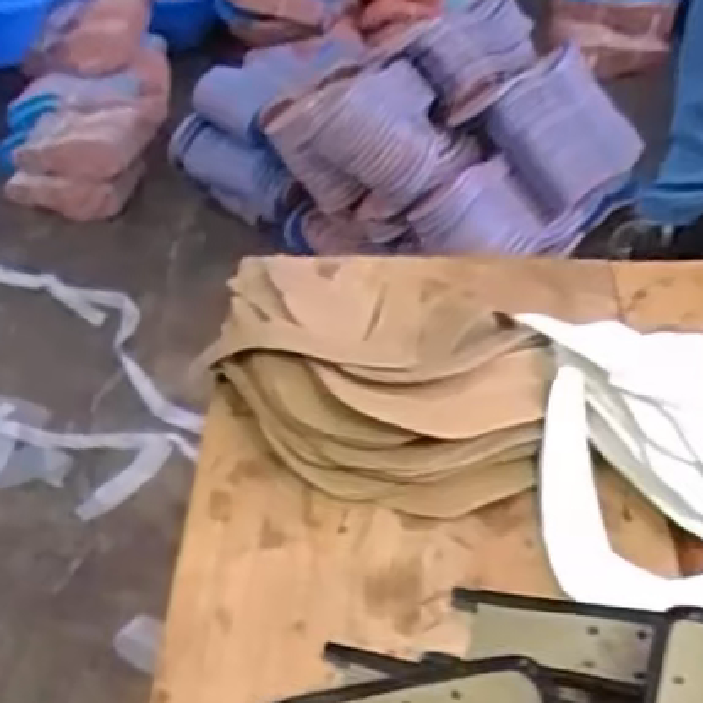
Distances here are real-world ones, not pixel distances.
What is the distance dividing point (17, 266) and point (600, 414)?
4.832 feet

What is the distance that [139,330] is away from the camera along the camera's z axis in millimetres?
1724

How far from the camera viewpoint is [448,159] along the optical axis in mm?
1723

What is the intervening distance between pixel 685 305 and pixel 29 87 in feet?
5.391

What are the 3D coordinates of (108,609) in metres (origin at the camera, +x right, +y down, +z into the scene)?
(-0.310, 0.329, 1.290)

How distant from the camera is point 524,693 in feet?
1.317

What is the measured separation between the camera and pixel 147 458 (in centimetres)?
148.5

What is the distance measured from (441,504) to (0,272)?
1453 mm

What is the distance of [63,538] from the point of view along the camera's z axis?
1.382 meters

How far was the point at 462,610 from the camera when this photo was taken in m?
0.462

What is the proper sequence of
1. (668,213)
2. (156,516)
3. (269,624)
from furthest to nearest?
(156,516)
(668,213)
(269,624)

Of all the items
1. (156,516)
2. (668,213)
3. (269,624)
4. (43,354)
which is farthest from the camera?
(43,354)

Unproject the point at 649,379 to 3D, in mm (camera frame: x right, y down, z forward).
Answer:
(151, 15, 533)

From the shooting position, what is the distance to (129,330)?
172.6 cm

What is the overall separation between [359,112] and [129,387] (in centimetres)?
56.6

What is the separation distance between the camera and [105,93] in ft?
6.478

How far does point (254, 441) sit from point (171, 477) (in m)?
0.947

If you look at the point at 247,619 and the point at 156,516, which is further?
the point at 156,516

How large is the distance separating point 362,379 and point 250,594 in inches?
4.74

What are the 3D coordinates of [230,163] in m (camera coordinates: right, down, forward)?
(-0.218, -0.336, 1.871)

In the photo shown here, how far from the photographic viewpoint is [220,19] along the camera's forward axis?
7.229 feet

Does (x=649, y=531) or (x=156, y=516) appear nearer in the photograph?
(x=649, y=531)
